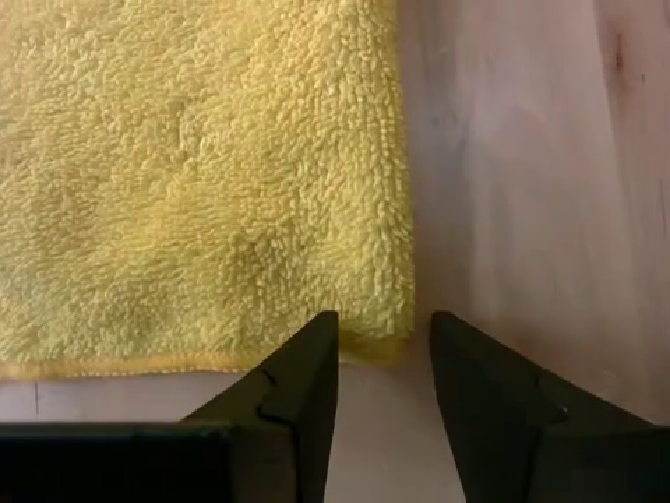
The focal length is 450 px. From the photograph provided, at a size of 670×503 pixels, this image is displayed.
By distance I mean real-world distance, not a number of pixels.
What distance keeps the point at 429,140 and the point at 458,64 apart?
0.067 ft

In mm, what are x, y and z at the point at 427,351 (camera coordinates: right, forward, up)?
(22, 108, -24)

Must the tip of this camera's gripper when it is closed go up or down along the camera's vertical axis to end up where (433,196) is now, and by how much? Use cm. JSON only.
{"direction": "up", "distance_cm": 3.4}

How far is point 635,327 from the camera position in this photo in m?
0.10

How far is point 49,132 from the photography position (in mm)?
128

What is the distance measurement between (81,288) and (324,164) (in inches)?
2.90

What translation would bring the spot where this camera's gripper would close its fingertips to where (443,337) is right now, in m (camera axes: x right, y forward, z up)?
(0.008, -0.016, 0.002)

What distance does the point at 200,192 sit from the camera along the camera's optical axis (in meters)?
0.12

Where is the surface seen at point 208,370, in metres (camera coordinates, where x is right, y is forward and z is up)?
(-0.033, 0.118, -0.031)

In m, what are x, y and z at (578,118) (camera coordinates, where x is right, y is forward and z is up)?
(0.058, 0.106, 0.032)

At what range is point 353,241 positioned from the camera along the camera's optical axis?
108 millimetres

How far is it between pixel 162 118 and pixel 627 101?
11.6 cm

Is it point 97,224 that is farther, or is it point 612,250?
point 97,224

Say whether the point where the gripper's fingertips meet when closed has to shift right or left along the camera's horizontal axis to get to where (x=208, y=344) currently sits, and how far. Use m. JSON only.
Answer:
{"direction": "left", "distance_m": 0.046}

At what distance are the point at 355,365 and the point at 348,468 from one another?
0.03 meters

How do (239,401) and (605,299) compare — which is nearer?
(239,401)

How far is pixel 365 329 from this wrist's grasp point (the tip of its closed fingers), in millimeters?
7

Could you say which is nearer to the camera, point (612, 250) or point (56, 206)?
point (612, 250)

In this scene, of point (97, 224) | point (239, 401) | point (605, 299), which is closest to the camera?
point (239, 401)

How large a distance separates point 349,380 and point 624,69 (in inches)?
3.93

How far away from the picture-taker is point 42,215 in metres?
0.13

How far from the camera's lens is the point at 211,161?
0.389 feet

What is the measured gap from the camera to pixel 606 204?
0.10 metres

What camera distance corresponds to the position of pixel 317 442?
0.245 feet

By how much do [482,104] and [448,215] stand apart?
0.095 feet

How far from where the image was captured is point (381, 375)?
109mm

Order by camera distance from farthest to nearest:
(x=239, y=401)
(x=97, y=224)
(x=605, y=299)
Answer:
(x=97, y=224), (x=605, y=299), (x=239, y=401)
